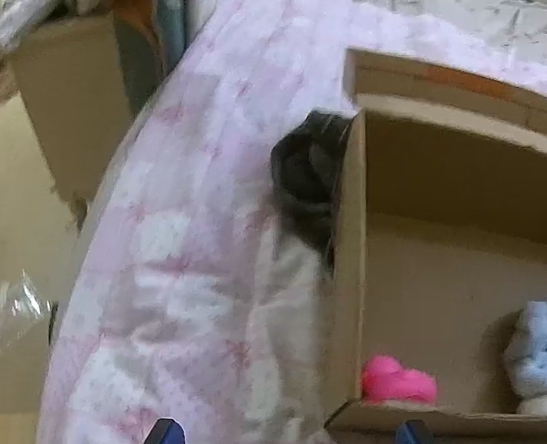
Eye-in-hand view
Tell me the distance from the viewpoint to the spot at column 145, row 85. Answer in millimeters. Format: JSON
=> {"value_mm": 511}
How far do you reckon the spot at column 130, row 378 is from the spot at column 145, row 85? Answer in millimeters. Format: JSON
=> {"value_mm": 396}
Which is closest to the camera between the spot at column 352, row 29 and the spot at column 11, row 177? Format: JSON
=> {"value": "spot at column 352, row 29"}
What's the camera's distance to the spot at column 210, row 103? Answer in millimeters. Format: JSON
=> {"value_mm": 435}
